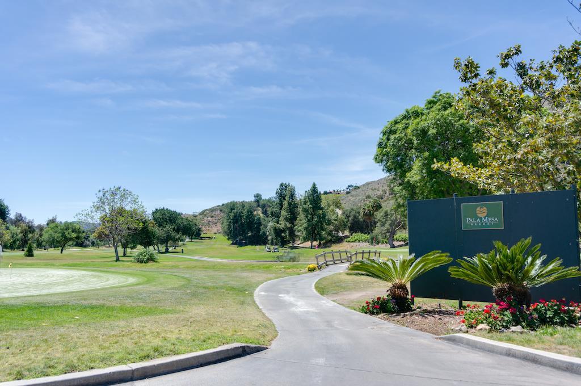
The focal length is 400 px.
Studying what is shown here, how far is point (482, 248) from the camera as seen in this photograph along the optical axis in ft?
36.8

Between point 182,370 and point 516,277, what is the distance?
7.52 meters

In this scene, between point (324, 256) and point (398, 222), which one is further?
point (398, 222)

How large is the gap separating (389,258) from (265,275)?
17314 mm

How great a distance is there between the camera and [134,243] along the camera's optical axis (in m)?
71.1

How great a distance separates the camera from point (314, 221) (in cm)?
7956

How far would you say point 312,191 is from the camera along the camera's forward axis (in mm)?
79625

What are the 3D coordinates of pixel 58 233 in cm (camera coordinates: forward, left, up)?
(7469, 4347, -761)

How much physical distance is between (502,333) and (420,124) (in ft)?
75.3

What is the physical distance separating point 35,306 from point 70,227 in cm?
7758

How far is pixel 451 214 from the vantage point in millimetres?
11859

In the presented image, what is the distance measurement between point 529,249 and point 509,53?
1008cm

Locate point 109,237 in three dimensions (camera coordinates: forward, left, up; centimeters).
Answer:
(6344, 2879, -710)

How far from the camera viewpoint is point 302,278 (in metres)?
26.0

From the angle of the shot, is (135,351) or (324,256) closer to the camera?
(135,351)

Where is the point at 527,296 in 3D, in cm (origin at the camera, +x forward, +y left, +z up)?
(921, -549, -238)

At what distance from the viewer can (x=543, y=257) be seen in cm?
955

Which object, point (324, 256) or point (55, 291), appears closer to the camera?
point (55, 291)

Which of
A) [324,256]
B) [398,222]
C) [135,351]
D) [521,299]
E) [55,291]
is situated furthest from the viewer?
[398,222]

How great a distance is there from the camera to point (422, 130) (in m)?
28.7

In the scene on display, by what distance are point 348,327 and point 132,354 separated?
550 centimetres

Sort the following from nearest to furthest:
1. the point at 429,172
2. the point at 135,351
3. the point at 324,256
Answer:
the point at 135,351 → the point at 429,172 → the point at 324,256

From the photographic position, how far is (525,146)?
1388 centimetres
